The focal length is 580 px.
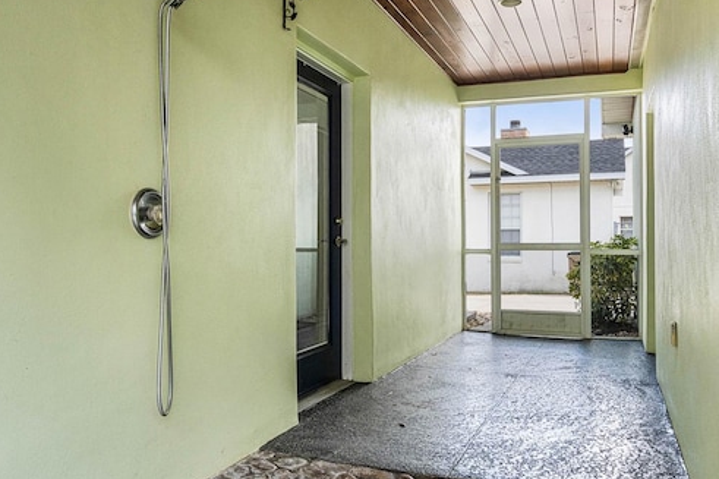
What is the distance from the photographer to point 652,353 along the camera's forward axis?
16.4 ft

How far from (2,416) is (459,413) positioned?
226 centimetres

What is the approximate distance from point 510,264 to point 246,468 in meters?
4.27

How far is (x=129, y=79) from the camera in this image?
6.82ft

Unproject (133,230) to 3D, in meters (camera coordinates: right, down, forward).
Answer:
(-0.79, -0.03, 2.09)

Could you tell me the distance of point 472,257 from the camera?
6.50 m

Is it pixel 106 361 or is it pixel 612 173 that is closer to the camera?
pixel 106 361

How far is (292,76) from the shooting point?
3093 millimetres

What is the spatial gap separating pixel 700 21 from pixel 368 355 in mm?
2828

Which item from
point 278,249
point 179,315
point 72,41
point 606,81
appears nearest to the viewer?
point 72,41

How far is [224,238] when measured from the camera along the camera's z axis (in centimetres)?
257

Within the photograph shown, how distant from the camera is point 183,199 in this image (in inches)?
91.9

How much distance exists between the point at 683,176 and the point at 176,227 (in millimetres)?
2124

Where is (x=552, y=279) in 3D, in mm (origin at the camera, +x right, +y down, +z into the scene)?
(2066, 422, 6047)

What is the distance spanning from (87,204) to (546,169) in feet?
16.7

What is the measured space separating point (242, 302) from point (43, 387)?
3.31ft

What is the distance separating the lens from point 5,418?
165cm

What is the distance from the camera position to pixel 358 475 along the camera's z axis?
241cm

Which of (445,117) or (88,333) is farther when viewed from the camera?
(445,117)

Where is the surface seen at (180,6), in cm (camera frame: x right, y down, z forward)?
(-70, -91, 232)

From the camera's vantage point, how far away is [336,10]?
3606 mm

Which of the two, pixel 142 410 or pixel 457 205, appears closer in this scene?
pixel 142 410

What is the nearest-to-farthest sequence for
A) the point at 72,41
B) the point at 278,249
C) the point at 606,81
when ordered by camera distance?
the point at 72,41 < the point at 278,249 < the point at 606,81
